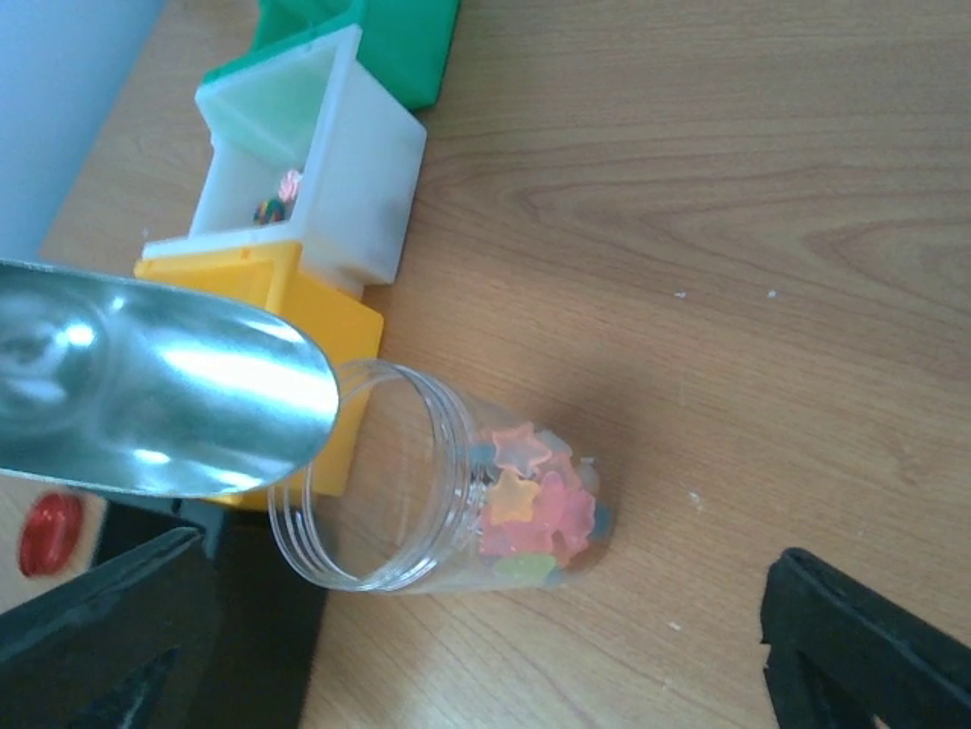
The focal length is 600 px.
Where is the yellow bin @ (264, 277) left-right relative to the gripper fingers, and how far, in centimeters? Just about 10.9 cm left.
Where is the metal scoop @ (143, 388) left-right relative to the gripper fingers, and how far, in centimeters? Just about 9.9 cm left.
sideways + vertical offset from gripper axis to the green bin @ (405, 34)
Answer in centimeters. Move the gripper 5.3 cm left and 9.5 cm up.
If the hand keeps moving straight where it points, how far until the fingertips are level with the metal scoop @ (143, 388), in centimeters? About 7.4 cm, forward only.
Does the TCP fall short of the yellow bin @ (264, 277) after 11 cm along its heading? Yes.
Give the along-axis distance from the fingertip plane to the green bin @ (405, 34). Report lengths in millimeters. 314 mm more.
